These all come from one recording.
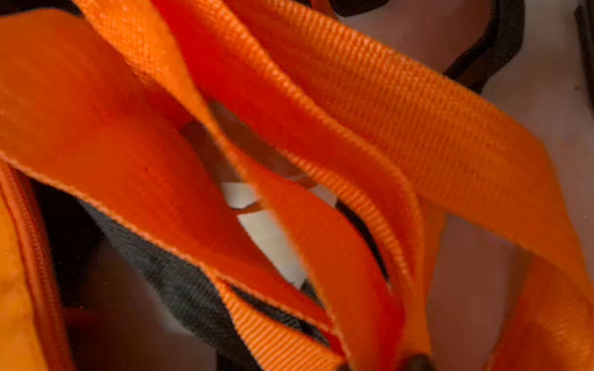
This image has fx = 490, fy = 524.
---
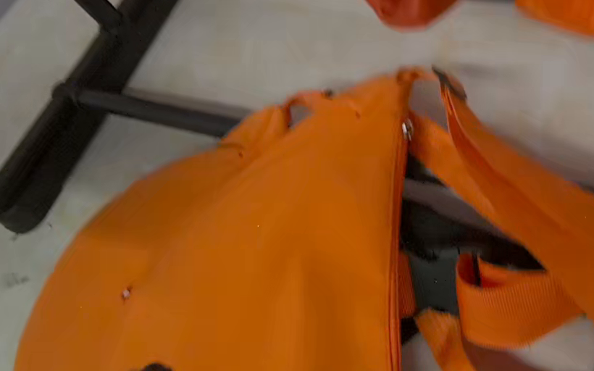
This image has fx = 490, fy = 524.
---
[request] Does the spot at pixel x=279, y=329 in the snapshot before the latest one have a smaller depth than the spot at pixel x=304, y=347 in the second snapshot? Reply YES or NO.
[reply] YES
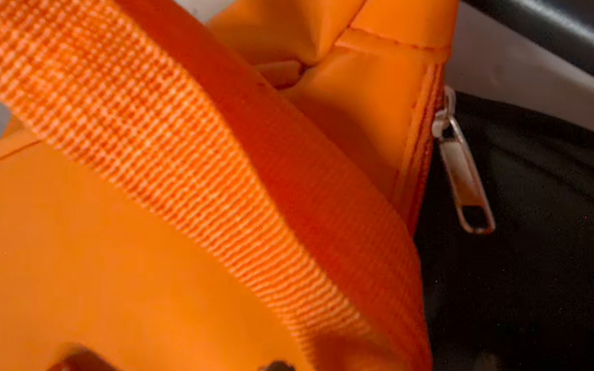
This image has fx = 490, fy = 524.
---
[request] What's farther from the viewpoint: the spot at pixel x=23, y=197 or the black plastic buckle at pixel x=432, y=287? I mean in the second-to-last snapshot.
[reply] the spot at pixel x=23, y=197
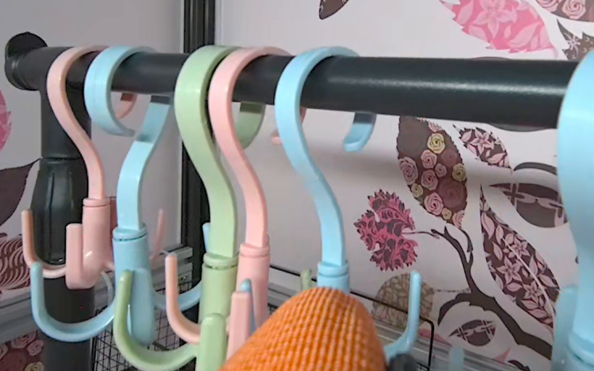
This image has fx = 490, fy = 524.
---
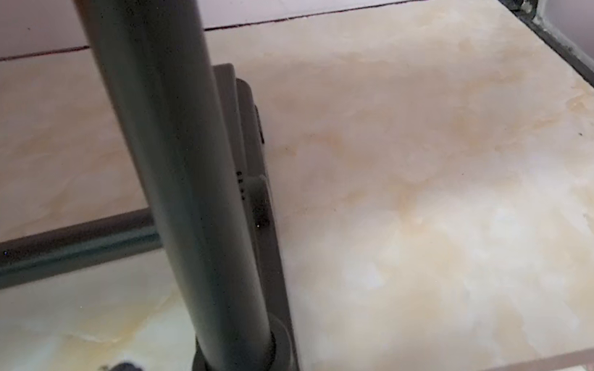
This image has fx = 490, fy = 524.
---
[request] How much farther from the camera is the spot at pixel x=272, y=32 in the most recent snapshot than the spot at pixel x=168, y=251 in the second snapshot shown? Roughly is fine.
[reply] 119 millimetres
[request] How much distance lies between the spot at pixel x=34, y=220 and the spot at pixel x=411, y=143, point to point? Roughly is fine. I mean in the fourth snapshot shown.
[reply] 357 millimetres
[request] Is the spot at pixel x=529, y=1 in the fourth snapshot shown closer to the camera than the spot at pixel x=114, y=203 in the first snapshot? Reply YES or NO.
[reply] NO
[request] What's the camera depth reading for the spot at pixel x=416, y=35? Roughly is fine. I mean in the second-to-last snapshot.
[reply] 493 millimetres
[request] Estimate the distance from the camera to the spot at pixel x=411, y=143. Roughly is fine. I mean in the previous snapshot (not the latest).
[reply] 522 millimetres
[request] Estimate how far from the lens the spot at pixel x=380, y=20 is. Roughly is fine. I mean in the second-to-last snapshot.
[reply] 518 millimetres
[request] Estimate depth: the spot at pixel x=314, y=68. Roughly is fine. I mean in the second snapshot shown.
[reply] 436 millimetres
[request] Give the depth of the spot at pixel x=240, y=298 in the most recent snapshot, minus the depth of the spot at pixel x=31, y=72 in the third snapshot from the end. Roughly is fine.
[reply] 81 millimetres
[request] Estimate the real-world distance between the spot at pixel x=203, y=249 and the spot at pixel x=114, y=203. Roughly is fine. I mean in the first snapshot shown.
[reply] 20 millimetres
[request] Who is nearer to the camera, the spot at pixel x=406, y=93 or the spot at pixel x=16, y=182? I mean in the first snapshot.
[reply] the spot at pixel x=406, y=93
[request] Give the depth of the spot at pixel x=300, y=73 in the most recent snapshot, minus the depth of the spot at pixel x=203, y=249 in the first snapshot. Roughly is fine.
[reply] 277 millimetres
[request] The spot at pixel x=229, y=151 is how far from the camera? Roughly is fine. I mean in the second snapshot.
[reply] 367 millimetres
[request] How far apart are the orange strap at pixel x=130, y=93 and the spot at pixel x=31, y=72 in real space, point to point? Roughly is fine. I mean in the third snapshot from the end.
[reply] 14 millimetres
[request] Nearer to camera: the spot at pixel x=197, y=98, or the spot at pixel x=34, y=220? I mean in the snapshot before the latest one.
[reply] the spot at pixel x=197, y=98
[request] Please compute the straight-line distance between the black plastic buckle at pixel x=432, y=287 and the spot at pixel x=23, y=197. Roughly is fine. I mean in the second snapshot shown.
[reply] 367 millimetres
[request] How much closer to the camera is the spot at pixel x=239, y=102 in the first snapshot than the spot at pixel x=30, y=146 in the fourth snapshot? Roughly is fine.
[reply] 478 millimetres
